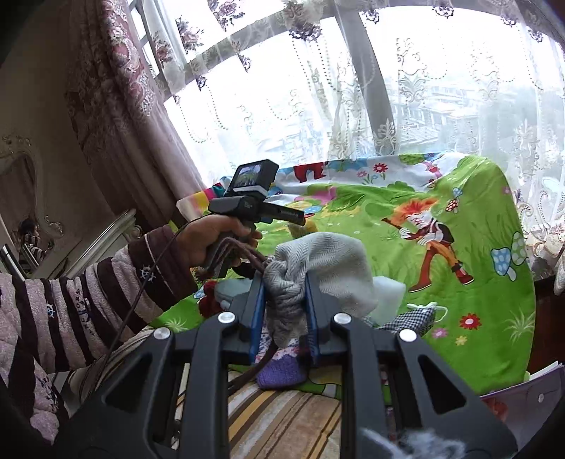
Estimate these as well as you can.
Tell me the distance from the viewpoint to the point at <119, 105>. (in millimetres) Answer in JSON.
=> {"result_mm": 459}
How far does the point at <400, 316> lie from the point of view of this shot? (in millimetres) Answer in JSON.
=> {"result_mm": 211}
Less than 95 mm from the camera: is that where the point at <443, 364> is? Answer in JSON.
=> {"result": true}
Does the point at <310, 111> appear closer to the camera than the point at <265, 156> in this picture? Answer in JSON.
=> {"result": true}
